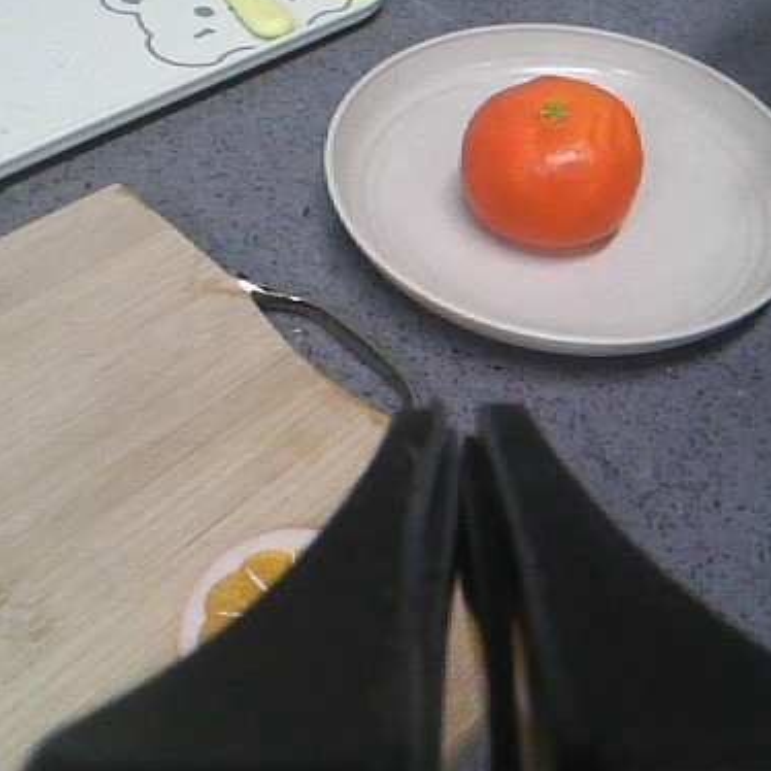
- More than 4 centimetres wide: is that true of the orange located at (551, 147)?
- yes
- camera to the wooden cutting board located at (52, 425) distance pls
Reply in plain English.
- From where the picture was taken, the wooden cutting board located at (52, 425) is about 31.4 centimetres away.
